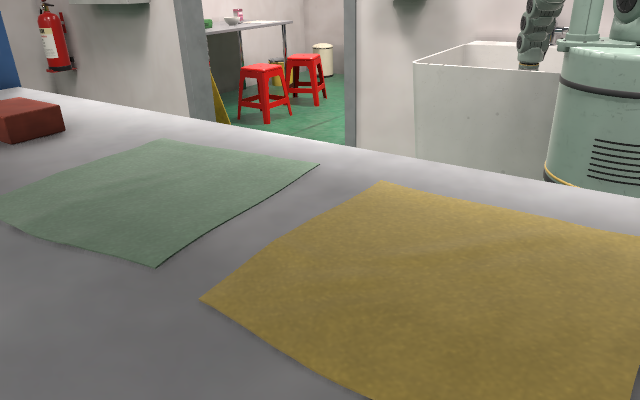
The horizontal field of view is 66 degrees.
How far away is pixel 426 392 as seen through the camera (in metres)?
0.187

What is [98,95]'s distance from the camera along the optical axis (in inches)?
139.83

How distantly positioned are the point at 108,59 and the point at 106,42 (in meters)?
0.113

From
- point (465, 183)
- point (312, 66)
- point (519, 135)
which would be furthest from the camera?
point (312, 66)

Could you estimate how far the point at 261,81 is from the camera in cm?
401.3

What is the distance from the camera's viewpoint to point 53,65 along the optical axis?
3450 mm

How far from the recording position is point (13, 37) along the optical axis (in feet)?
11.527

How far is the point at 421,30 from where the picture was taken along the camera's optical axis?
2.026 metres

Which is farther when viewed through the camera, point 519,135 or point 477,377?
point 519,135

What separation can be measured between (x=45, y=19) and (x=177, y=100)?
1177 millimetres

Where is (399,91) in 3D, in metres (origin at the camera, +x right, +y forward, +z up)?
(0.355, 2.181, 0.484)

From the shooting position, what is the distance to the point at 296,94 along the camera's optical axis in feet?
16.373

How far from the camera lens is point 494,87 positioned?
135.8 centimetres

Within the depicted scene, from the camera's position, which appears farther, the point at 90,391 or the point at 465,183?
the point at 465,183

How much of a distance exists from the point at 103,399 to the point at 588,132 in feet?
3.139

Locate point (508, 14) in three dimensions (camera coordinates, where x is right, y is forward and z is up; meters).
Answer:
(0.701, 1.818, 0.690)

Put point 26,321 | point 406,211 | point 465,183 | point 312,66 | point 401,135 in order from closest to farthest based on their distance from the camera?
point 26,321
point 406,211
point 465,183
point 401,135
point 312,66

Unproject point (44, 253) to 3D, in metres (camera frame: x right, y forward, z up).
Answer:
(-0.168, 0.297, -0.033)

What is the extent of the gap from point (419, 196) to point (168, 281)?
0.184 meters

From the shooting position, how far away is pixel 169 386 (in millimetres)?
196

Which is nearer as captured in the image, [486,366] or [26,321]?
[486,366]

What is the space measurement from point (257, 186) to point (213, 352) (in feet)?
0.608

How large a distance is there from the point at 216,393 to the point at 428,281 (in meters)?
0.121
